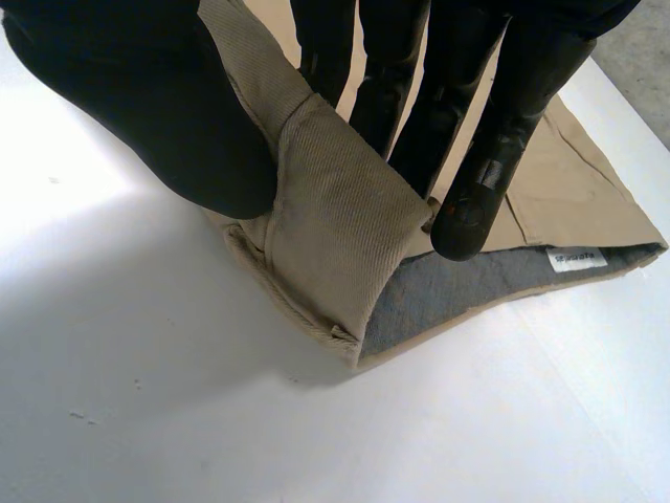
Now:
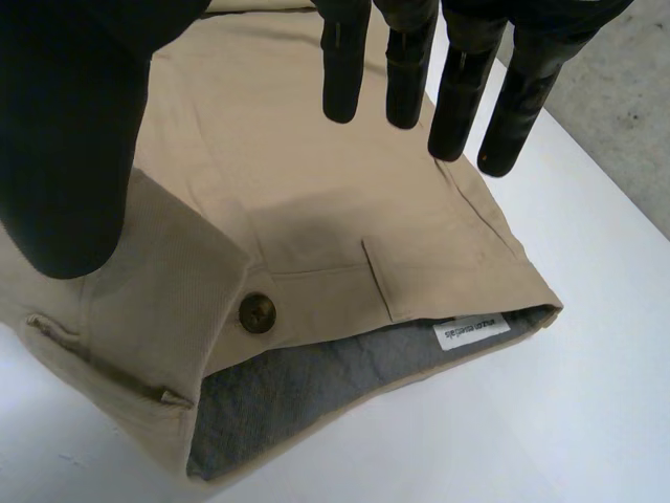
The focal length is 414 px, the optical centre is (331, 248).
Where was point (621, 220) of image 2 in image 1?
[656, 165]
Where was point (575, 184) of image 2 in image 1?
[611, 125]
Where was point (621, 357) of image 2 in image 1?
out of view
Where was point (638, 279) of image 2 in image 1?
out of view
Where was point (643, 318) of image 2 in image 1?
out of view
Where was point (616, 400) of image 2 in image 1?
out of view
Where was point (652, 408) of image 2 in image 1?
out of view
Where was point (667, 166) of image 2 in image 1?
out of view
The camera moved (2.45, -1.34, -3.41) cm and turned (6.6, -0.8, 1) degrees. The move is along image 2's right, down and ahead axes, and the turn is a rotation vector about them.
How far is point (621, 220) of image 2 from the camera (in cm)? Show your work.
Same point in image 1: (656, 165)
Lens distortion: small
With the camera's turn undone = (656, 165) rotated by (-6.6, 0.8, -1) degrees = (659, 207)
Parallax in x = 659 - 621 = 38 px
Pixels from centre = 659 - 331 = 328 px
Depth = (focal length * move right - pixels from centre * move ahead) / parallax = (414 * 2.45 - 328 * (-3.41)) / 38 = (1014.3 - (-1118.48)) / 38 = 2132.78 / 38 = 56.1 cm
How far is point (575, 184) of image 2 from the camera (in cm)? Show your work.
Same point in image 1: (611, 125)
Lens distortion: small
With the camera's turn undone = (611, 125) rotated by (-6.6, 0.8, -1) degrees = (610, 170)
Parallax in x = 610 - 575 = 35 px
Pixels from centre = 610 - 331 = 279 px
Depth = (focal length * move right - pixels from centre * move ahead) / parallax = (414 * 2.45 - 279 * (-3.41)) / 35 = (1014.3 - (-951.39)) / 35 = 1965.69 / 35 = 56.2 cm
